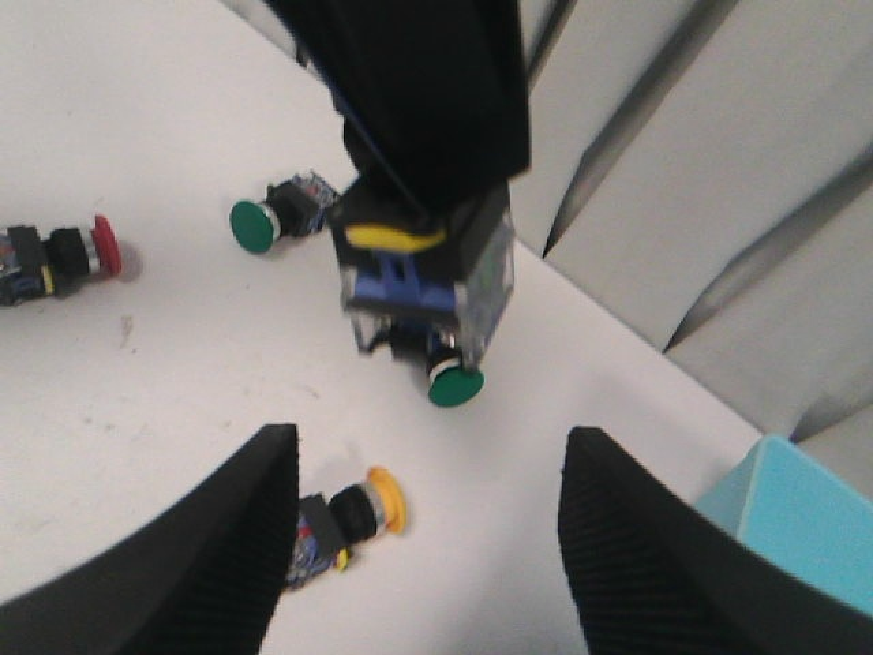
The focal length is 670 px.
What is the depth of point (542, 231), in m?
0.57
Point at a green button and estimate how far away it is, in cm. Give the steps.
Position in the image: (253, 228)
Edge pixels: (240, 201), (265, 251)
Size in pixels = sqrt((265 - 240)^2 + (251 - 201)^2) = 56 px
Actual size: about 3.8 cm
Depth = focal length * actual size / size in pixels = 670 * 3.8 / 56 = 45.5 cm
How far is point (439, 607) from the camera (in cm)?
36.9
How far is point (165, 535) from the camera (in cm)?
7.7
